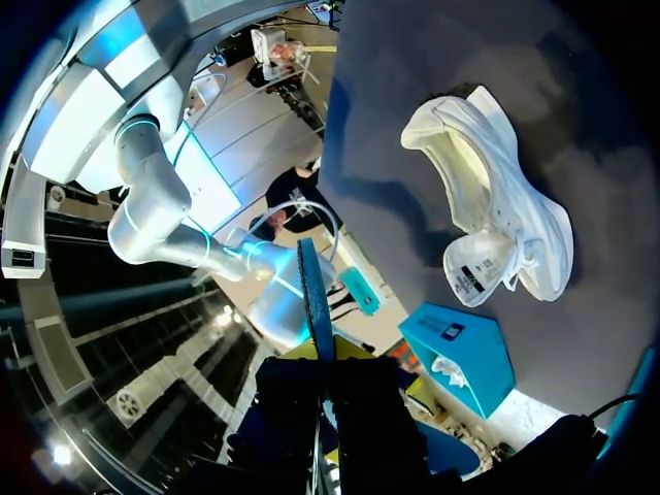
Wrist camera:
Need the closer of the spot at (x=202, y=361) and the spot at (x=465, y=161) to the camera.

the spot at (x=465, y=161)

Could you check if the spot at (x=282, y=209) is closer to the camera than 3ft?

no

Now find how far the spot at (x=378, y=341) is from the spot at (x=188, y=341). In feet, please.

about 14.3ft

